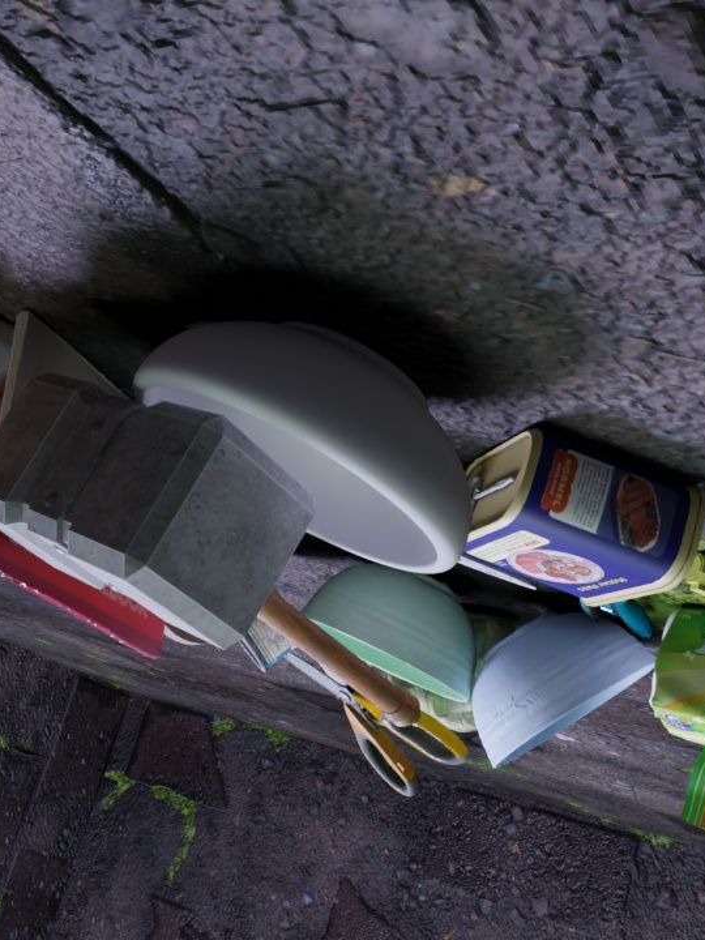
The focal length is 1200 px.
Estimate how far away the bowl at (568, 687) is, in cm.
92.3
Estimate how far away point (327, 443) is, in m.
0.545
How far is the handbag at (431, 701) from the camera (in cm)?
108.0
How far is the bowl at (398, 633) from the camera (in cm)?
96.7
